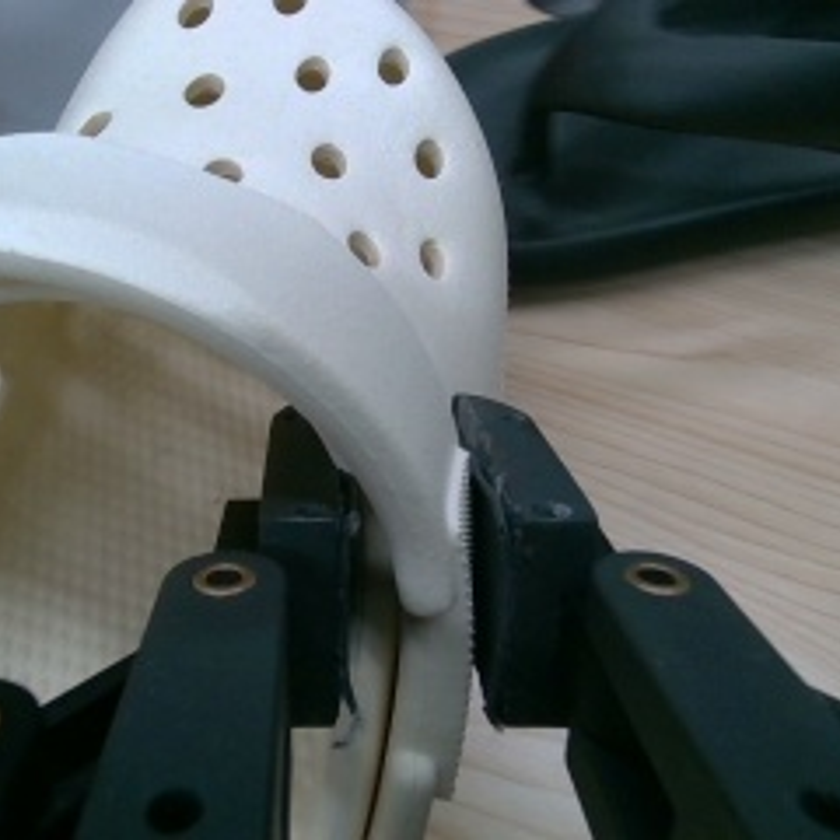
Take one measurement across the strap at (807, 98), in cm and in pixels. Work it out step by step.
Actual span ≈ 2.6 cm
Opposite edges: (801, 144), (815, 44)
Span in the image = √((815 − 801)² + (144 − 44)²) = 101 px
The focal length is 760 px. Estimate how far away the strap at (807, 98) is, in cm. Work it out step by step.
Depth = focal length × actual span ÷ span in the image = 760 × 2.6 ÷ 101 = 19.6 cm
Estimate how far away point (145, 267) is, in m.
0.069
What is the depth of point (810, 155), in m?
0.228
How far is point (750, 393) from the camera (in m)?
0.220
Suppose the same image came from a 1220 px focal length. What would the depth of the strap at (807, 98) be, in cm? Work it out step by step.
Depth = focal length × actual span ÷ span in the image = 1220 × 2.6 ÷ 101 = 31.4 cm
